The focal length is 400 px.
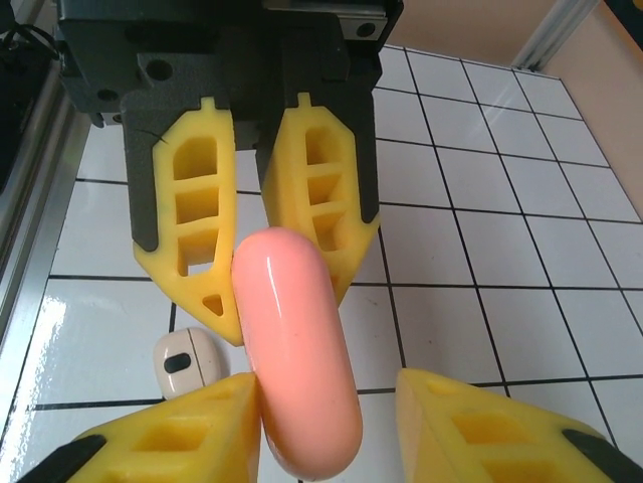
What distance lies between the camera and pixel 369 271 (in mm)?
397

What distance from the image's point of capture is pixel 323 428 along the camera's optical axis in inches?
3.19

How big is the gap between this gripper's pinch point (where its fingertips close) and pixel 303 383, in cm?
1.3

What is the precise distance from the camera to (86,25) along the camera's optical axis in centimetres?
9.5

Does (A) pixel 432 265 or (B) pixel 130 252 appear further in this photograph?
(A) pixel 432 265

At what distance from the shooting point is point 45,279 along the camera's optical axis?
31.7 centimetres

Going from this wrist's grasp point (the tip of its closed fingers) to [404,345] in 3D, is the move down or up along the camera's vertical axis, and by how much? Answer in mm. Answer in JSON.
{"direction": "down", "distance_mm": 58}

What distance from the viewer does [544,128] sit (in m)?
0.601

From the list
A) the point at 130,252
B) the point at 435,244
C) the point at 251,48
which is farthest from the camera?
the point at 435,244

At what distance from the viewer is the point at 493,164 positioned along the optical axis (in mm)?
529

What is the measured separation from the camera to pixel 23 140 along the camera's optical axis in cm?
37.2

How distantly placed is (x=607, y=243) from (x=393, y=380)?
0.365 meters

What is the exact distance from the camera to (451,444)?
0.195 ft

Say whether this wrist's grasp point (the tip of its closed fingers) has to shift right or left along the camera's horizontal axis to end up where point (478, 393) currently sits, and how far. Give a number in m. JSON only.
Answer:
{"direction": "right", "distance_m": 0.028}

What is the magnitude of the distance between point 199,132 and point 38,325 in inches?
11.32

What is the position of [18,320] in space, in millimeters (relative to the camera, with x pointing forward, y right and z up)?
(297, -229, -57)

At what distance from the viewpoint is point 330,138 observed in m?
0.110

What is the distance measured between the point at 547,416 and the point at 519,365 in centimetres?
36.5

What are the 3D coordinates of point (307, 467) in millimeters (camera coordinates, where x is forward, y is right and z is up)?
(82, -3, -46)

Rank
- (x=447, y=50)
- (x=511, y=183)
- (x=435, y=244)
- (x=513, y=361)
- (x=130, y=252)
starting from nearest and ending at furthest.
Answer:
(x=130, y=252) → (x=513, y=361) → (x=435, y=244) → (x=511, y=183) → (x=447, y=50)

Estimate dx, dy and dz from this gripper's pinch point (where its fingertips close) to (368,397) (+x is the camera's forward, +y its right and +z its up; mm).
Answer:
(240, 38, -94)

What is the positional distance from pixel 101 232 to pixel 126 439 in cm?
33.1

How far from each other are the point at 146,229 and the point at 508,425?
3.44 inches

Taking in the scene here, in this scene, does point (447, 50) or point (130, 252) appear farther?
point (447, 50)

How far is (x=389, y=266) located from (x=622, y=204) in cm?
39.3

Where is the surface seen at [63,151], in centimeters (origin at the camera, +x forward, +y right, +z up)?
(38.2, -25.0, 9.1)

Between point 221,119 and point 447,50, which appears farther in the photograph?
point 447,50
